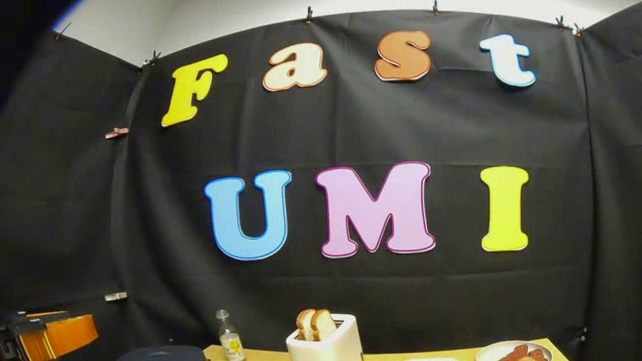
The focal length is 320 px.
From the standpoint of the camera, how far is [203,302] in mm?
1039

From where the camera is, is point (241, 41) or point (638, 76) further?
point (241, 41)

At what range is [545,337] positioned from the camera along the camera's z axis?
2.427 ft

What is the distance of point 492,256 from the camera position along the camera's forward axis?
0.85 meters

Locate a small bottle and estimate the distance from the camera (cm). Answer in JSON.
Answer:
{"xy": [231, 338], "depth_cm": 79.9}

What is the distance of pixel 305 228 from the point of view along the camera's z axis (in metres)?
1.00

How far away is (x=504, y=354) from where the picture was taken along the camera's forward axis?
578 mm

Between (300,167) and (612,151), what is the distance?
3.664 feet

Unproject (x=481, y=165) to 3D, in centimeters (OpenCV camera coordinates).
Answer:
(51.0, -6.7, 92.3)

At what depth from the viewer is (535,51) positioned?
980 mm

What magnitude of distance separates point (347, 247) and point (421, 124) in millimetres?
510

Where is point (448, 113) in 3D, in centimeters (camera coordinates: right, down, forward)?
(40.9, -26.9, 98.5)

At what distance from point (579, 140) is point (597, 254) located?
503 mm

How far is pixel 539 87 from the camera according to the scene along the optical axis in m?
0.94

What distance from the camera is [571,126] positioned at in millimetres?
883

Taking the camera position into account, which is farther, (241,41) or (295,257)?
(241,41)

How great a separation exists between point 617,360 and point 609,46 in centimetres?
144.1

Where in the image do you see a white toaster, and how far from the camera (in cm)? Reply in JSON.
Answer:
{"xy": [324, 351], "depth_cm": 59.6}
